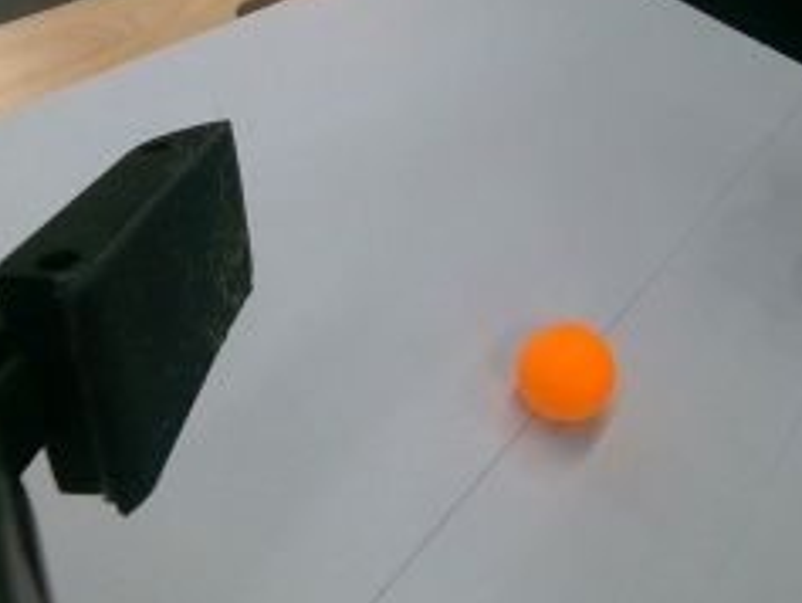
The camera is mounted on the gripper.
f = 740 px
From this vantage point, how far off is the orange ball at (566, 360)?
About 29 centimetres.

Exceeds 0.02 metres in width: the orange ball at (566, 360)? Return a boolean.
True

